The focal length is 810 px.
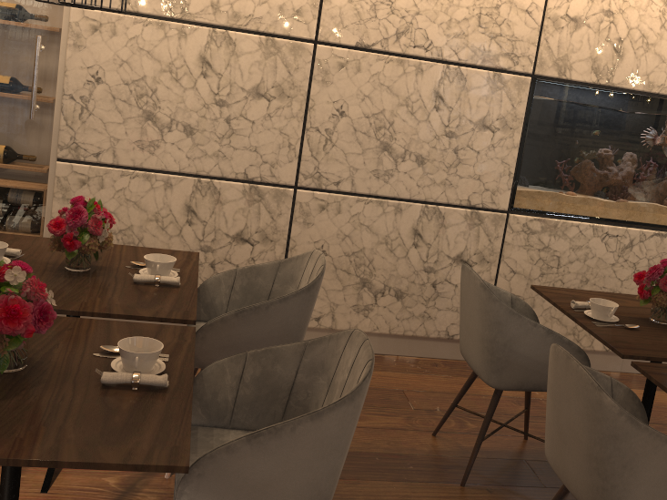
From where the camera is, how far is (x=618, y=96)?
4.56 m

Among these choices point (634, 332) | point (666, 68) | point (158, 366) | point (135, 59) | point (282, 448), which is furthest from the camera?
point (666, 68)

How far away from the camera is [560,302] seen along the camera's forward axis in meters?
3.63

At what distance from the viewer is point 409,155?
445cm

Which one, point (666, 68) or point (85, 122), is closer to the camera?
point (85, 122)

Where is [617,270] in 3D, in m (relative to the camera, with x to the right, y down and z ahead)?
(1.71, 0.12, 4.82)

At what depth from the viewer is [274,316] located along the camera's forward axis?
9.95 feet

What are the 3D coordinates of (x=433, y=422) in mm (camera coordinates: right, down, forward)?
(485, 827, 3947)

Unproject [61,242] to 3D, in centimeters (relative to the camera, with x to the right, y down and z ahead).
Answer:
(-100, -3, 302)

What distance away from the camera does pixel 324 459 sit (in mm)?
2159

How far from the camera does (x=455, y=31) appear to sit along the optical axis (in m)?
4.31

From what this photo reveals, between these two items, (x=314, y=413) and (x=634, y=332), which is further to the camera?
(x=634, y=332)

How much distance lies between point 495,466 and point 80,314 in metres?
1.93

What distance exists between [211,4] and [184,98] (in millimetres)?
508

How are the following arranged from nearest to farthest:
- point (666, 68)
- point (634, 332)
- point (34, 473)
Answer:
point (34, 473) < point (634, 332) < point (666, 68)

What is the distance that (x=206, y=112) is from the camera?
13.9ft

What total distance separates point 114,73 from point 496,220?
2250mm

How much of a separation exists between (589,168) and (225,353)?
104 inches

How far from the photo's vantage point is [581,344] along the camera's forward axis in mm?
4908

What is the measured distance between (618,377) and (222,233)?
2.55 metres

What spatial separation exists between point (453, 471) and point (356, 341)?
1.36 m

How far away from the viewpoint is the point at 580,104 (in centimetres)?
454

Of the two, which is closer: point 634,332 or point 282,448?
point 282,448
